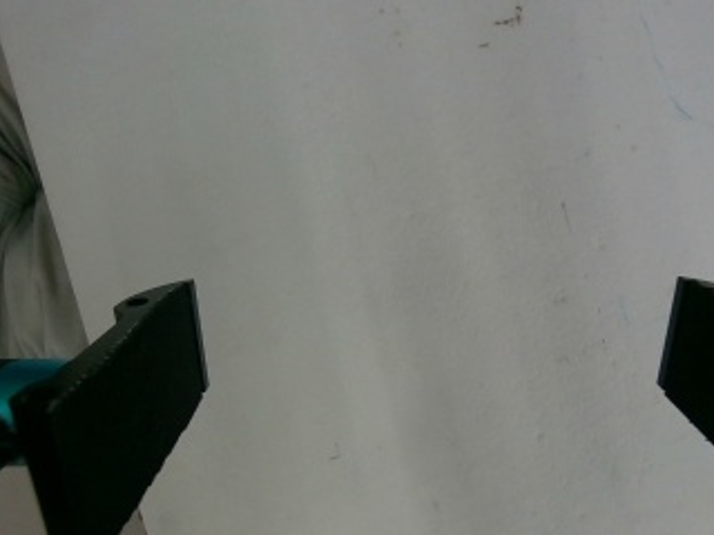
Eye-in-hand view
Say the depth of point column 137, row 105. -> About 0.240 m.
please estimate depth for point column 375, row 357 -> About 0.231 m.
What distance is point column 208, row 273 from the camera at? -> About 0.237 m.
